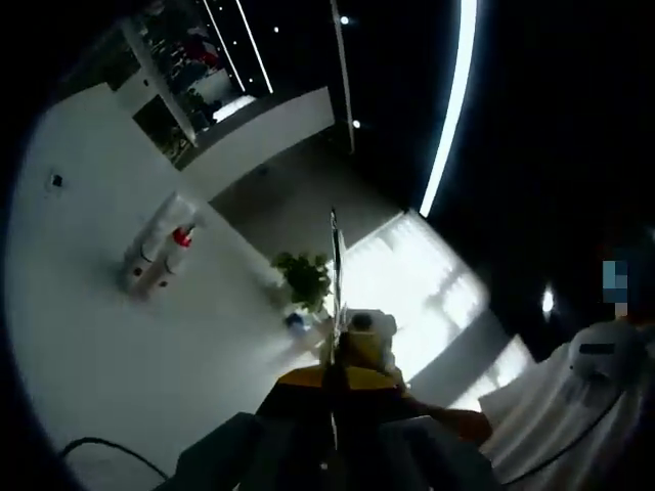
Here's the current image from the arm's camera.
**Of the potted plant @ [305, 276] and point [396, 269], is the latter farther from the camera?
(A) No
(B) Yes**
B

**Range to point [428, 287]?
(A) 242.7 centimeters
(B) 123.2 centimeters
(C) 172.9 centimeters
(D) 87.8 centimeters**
A

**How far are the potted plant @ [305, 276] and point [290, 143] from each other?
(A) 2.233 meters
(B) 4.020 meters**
A

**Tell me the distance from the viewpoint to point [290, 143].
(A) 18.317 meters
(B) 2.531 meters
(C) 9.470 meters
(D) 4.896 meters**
B

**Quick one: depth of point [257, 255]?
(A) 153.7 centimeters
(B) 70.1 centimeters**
A

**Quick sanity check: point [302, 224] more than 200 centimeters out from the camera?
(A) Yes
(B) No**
A

